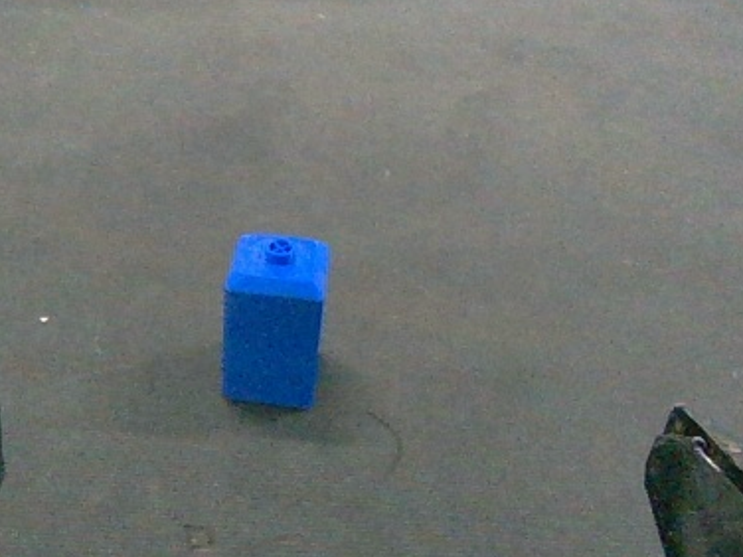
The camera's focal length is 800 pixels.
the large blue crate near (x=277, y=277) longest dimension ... 8.2 cm
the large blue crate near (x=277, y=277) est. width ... 4.3 cm
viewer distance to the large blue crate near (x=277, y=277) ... 35.3 cm
